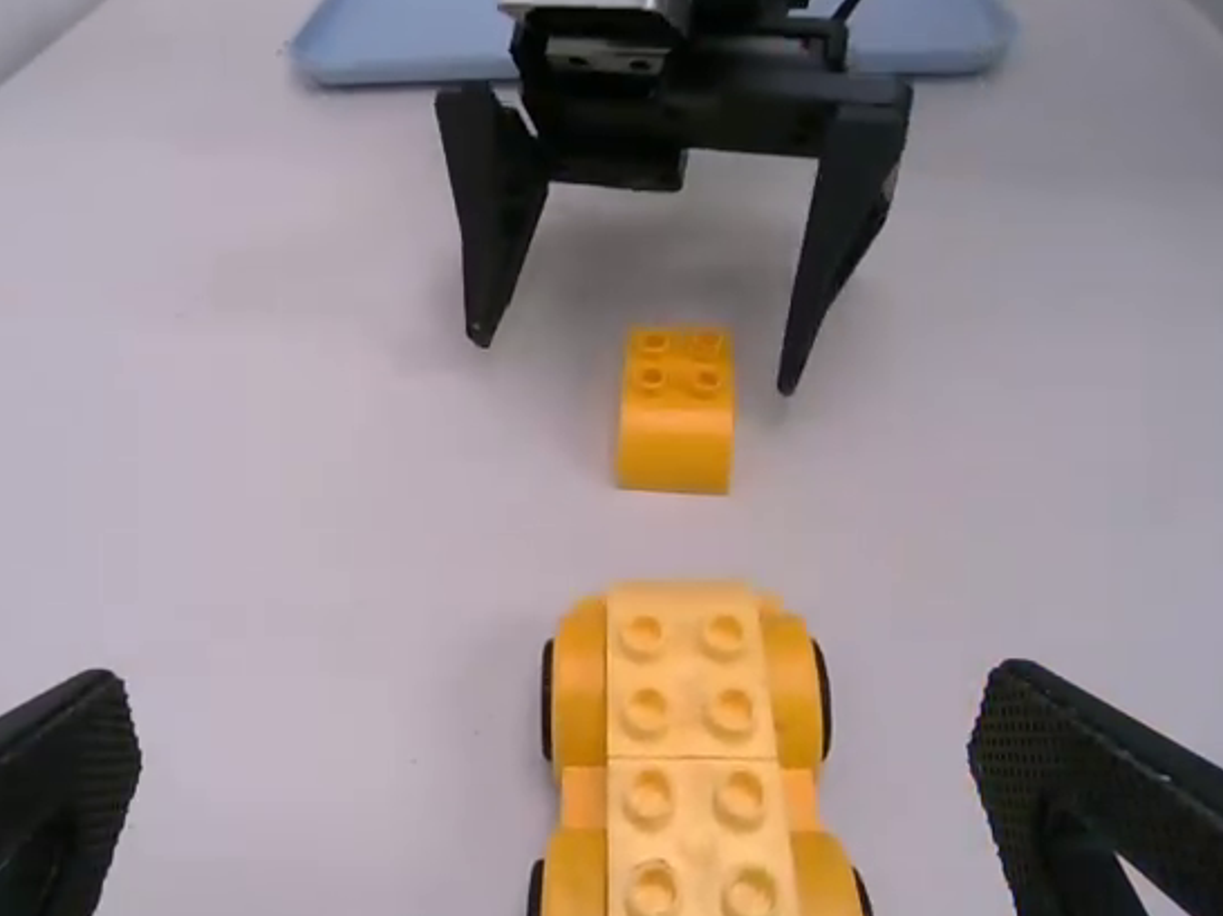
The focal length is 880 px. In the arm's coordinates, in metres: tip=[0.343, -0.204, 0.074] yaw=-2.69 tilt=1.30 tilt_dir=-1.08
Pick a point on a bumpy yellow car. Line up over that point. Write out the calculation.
Bumpy yellow car: at (691, 751)
Spot straight below the gripper: below the picture
Error right in the picture ≈ 0.016 m
Error up in the picture ≈ 0.031 m
Picture right, in the arm's axes = (cos(yaw), sin(yaw)) = (cos(-2.69), sin(-2.69)) = (-0.900, -0.436)
Picture up, in the arm's axes = (-sin(yaw), cos(yaw)) = (0.436, -0.900)
Move = error right * picture right + error up * picture up = 0.016 * (-0.900, -0.436) + 0.031 * (0.436, -0.900) = (-0.001, -0.035) m
New position = tip + move = (0.343, -0.204) + (-0.001, -0.035) = (0.342, -0.239) m
Length of the move = sqrt((-0.001)^2 + (-0.035)^2) = 0.035 m
Lined up before the move (within 0.02 m)? 0.035 >= 0.02, so no
